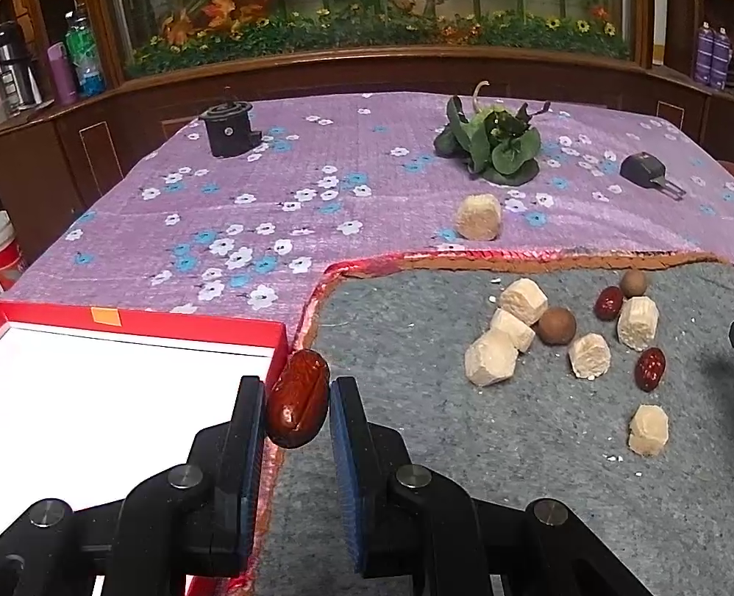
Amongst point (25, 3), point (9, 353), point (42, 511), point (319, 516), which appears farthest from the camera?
point (25, 3)

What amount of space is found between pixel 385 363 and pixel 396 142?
0.38 meters

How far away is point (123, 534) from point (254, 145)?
577 mm

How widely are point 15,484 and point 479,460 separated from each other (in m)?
0.26

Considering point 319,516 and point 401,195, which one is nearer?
point 319,516

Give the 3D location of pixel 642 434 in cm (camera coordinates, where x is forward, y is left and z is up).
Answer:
(20.2, -15.0, -7.2)

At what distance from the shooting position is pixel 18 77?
1223 millimetres

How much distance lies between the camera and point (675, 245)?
360 millimetres

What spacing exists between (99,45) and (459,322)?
59.63 inches

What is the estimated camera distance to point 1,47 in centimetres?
113.8

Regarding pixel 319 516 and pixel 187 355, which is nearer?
pixel 319 516

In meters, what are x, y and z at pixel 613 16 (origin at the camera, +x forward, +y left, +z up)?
(1.156, -0.889, 0.925)

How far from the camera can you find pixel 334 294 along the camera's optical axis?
0.31 meters

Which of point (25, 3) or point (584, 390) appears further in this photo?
point (25, 3)

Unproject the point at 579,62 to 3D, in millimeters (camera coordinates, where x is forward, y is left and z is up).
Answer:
(1202, -713, 735)

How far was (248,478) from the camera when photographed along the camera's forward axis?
0.262 ft

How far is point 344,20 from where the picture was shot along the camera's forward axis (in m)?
1.23

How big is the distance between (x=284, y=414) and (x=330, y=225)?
307mm

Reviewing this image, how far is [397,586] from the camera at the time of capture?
0.16 m

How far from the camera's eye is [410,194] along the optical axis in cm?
44.1

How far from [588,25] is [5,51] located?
216.3 cm

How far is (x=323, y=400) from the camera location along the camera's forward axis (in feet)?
0.38

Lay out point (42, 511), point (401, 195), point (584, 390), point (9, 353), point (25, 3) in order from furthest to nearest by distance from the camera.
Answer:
point (25, 3), point (401, 195), point (9, 353), point (584, 390), point (42, 511)
